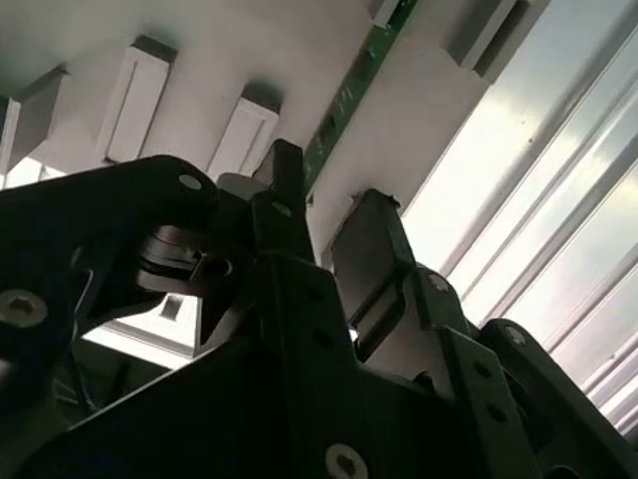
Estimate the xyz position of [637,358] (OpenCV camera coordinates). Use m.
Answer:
(0.178, 0.067, 0.322)

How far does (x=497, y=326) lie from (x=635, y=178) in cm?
17.7

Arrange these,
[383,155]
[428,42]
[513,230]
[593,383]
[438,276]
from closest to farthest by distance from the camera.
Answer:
[438,276] < [428,42] < [383,155] < [513,230] < [593,383]

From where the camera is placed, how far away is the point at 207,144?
0.240 metres

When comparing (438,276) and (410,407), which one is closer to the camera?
(410,407)

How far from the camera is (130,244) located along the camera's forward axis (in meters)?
0.100

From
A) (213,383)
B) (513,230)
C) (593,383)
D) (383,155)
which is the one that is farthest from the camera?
(593,383)

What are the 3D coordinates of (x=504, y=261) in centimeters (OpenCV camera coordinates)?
(9.3, 1.1, 28.6)

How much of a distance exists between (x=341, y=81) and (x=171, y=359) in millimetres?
192

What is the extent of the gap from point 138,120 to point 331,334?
174 millimetres

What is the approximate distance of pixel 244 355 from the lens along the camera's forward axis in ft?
0.278

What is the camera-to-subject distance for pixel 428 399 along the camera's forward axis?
9.4 cm

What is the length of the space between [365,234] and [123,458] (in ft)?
0.317

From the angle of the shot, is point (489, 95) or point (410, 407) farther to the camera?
point (489, 95)

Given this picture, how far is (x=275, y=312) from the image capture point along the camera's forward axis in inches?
3.34

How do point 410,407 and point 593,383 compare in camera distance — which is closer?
point 410,407

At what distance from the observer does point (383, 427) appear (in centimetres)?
8.4

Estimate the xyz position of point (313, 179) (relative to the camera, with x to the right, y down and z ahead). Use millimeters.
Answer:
(-3, -26, 246)

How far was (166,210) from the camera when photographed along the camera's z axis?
102mm

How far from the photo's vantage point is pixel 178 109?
232 millimetres

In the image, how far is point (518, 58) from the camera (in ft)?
0.755

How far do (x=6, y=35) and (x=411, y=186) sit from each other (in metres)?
0.183

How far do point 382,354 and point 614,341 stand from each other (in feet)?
0.810
